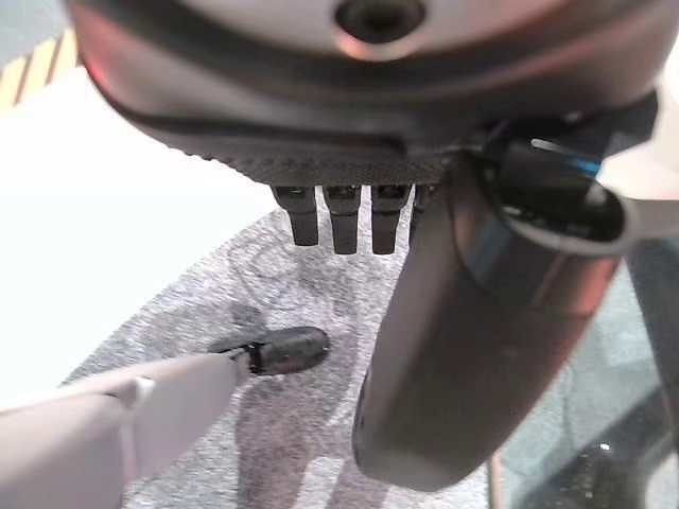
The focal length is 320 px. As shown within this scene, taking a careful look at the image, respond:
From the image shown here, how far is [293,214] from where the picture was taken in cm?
16.9

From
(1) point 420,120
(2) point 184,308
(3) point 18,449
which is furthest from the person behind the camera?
(2) point 184,308

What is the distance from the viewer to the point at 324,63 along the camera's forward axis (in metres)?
0.047

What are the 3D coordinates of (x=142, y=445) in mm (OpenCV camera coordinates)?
(-138, 114, 205)

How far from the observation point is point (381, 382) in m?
0.076

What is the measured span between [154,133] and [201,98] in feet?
0.044

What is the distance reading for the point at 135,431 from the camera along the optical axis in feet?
0.659

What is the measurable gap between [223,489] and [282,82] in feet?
1.876

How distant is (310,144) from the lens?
61mm

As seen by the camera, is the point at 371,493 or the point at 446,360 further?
the point at 371,493

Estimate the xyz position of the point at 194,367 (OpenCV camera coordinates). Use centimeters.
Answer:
(-14.8, 9.1, 29.2)

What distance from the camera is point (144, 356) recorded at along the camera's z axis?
472 millimetres

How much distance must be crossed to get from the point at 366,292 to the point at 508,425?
454mm

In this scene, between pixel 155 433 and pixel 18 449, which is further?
pixel 155 433

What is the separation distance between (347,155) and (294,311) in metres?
0.463

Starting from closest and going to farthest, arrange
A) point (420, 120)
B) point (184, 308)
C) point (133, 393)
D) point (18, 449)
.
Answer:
1. point (420, 120)
2. point (18, 449)
3. point (133, 393)
4. point (184, 308)

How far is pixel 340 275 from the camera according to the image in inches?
20.68

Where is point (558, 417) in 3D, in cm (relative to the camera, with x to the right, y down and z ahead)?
(33.8, 25.3, 54.8)

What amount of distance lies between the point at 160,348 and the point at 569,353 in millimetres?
541

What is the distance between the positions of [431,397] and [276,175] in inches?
2.66

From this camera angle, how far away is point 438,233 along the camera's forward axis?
0.058 m

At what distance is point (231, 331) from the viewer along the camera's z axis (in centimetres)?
49.1

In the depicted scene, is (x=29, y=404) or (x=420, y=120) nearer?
(x=420, y=120)
